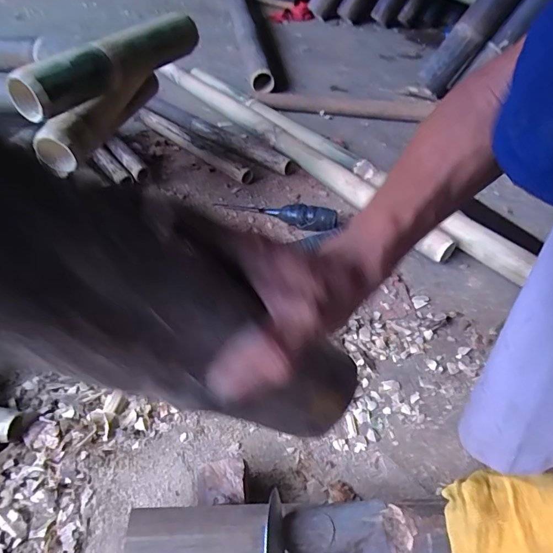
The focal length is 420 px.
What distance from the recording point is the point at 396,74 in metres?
1.09

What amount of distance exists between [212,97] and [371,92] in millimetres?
394

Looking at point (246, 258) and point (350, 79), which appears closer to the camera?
point (246, 258)

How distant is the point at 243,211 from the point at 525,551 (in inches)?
20.47

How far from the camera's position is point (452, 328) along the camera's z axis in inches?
21.93

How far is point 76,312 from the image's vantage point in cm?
12.8

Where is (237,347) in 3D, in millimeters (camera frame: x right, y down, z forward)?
(-16, 29, 172)

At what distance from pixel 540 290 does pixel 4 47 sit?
700mm

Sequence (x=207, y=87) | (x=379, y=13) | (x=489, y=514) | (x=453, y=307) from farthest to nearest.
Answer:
1. (x=379, y=13)
2. (x=207, y=87)
3. (x=453, y=307)
4. (x=489, y=514)

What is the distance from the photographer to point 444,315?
21.97 inches

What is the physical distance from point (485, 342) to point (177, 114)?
69.1 cm

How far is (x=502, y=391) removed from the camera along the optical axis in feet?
0.74

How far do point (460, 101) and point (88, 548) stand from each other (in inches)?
18.47

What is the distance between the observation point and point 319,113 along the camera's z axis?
90.4 centimetres

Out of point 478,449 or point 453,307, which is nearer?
point 478,449

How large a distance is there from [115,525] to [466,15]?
1.06 metres

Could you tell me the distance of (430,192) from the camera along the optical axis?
0.27 meters

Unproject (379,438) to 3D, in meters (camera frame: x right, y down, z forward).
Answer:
(0.110, 0.174, 0.447)

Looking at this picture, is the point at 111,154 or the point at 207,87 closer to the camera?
the point at 111,154

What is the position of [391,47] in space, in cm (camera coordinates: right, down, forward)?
(32.6, -65.0, 119.6)

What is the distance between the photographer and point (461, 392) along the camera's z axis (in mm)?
495

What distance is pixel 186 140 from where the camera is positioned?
2.496 feet

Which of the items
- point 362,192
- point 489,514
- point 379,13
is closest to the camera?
point 489,514
